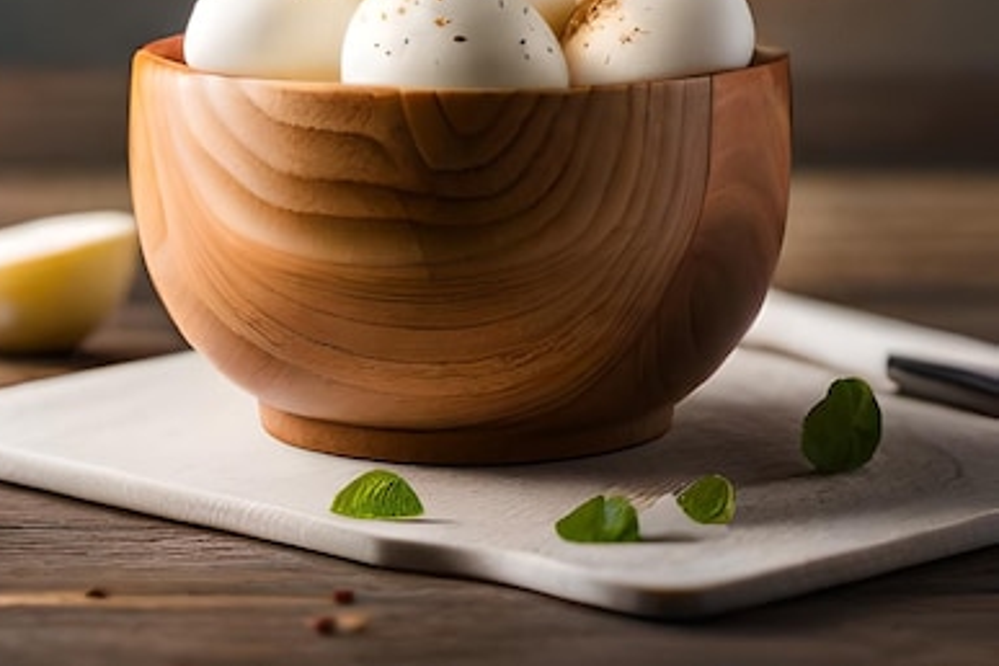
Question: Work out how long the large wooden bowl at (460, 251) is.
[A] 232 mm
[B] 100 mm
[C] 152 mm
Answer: C

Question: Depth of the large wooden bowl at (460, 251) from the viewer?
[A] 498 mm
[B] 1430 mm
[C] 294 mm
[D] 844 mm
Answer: D

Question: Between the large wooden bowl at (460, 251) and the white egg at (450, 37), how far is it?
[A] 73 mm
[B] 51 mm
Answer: B

